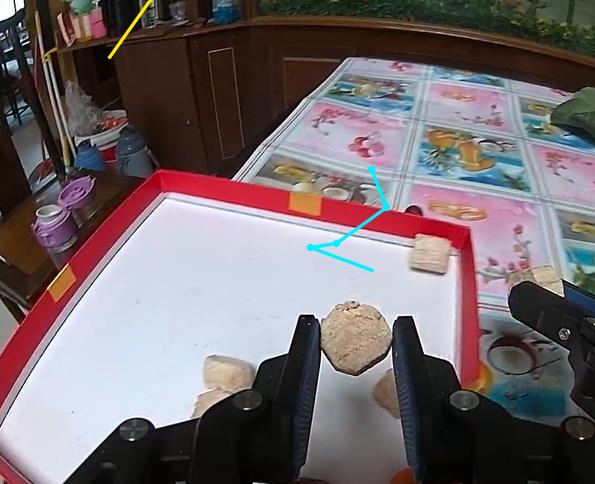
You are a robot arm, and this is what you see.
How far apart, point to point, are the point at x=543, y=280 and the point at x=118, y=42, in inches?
67.2
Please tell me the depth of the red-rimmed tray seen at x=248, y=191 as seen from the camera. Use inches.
12.0
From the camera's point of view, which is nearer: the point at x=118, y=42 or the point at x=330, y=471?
point at x=330, y=471
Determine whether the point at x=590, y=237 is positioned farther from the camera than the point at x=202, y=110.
no
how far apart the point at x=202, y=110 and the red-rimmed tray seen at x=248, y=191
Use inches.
51.7
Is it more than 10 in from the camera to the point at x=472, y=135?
yes
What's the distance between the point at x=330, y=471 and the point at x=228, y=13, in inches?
59.2
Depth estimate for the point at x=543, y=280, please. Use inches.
6.0
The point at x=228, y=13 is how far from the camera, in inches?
50.0
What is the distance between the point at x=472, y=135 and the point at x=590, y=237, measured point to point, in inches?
8.2
